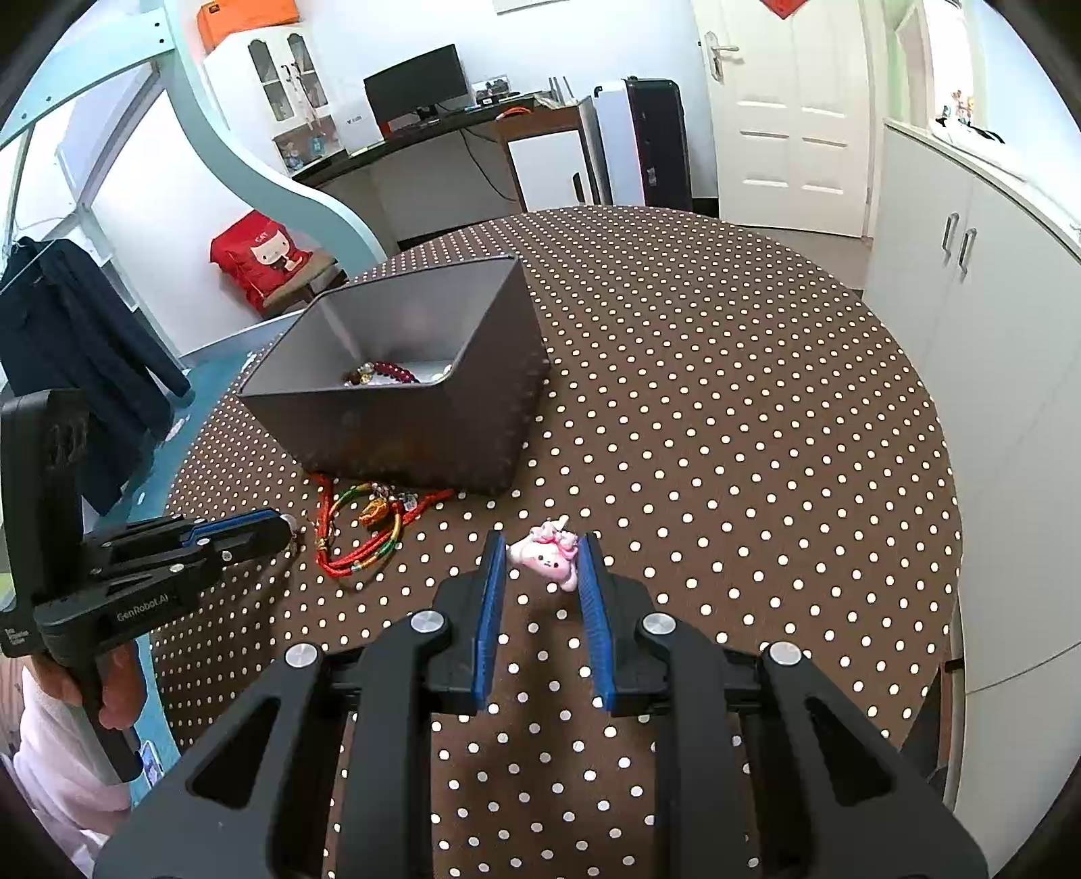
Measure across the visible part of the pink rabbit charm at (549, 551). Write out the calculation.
Real size: about 1.8 cm
Endpoints: (538, 574), (563, 525)
Size in the image = sqrt((563 - 538)^2 + (574 - 525)^2) = 55 px
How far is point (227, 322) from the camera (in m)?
1.422
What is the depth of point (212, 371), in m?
1.085
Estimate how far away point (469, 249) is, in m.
0.387
